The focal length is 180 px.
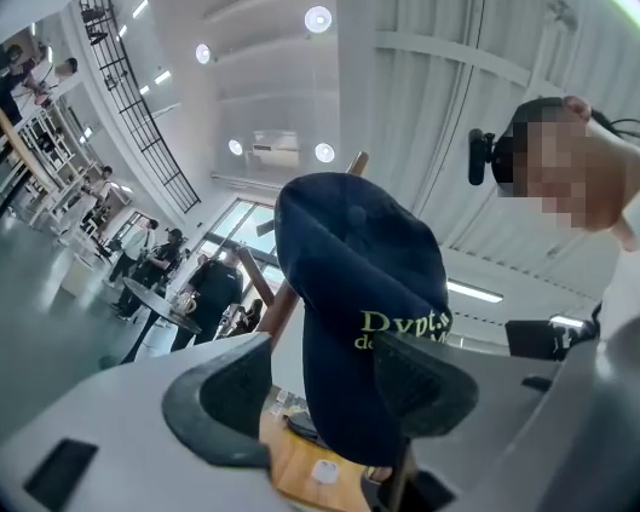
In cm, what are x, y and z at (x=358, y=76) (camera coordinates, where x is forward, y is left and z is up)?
(91.6, -26.3, 123.8)

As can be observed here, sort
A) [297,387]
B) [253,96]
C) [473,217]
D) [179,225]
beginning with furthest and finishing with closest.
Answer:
[179,225] > [253,96] > [297,387] > [473,217]

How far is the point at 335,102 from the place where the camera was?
11.558 ft

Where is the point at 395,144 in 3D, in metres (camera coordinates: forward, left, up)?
(1.439, -0.696, 1.028)

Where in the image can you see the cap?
(358,295)

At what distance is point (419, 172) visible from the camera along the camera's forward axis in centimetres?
156.3

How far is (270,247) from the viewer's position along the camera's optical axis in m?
5.31

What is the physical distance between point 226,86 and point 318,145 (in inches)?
143.69

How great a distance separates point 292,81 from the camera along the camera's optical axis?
3449 mm

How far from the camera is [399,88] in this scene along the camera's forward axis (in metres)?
1.03

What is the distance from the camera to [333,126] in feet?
13.09

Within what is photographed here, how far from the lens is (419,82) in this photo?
0.93 m

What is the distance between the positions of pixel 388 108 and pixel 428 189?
0.91 metres

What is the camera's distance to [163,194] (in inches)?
180.85

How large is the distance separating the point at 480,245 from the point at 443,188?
3.507ft

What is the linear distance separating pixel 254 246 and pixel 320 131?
3769mm

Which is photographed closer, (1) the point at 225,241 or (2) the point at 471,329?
(2) the point at 471,329

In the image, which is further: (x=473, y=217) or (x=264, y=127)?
(x=264, y=127)
